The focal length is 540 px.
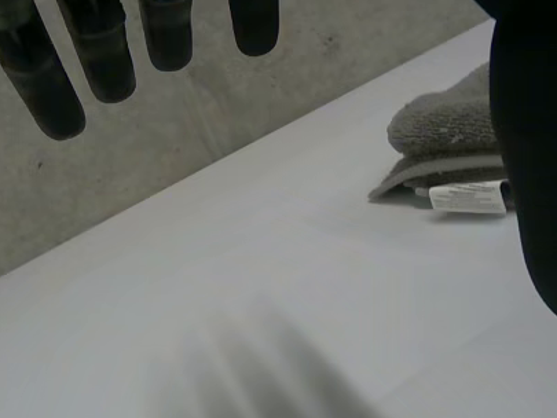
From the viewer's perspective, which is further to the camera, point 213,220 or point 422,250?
point 213,220

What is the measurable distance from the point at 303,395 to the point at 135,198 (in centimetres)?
51.6

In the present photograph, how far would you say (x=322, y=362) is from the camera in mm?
276

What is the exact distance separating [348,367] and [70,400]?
18.9cm

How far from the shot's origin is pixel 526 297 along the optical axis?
260mm

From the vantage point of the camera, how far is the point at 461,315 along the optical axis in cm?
26.7

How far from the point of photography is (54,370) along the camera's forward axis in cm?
38.2

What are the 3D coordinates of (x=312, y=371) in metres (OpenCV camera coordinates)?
(0.018, 0.084, 0.272)

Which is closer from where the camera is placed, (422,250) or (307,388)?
(307,388)

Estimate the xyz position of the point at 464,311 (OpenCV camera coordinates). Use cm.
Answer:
(9.4, 5.2, 26.9)

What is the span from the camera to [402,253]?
1.116 ft

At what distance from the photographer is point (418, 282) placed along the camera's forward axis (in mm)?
306

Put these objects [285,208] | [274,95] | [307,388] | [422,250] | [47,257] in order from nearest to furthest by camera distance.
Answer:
[307,388]
[422,250]
[285,208]
[47,257]
[274,95]

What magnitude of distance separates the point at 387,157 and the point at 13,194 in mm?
460

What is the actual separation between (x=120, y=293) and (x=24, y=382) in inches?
4.25

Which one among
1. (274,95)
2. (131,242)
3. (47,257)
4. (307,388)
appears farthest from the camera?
(274,95)

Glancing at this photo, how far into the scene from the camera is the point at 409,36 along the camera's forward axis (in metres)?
0.82

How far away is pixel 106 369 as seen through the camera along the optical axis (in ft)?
1.16

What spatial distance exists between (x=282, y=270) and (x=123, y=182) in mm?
397

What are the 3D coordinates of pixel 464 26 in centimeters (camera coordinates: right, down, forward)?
(28.3, -27.6, 85.0)

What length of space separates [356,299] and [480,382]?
10.1 centimetres

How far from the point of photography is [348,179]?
0.49m

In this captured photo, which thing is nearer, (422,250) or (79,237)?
(422,250)
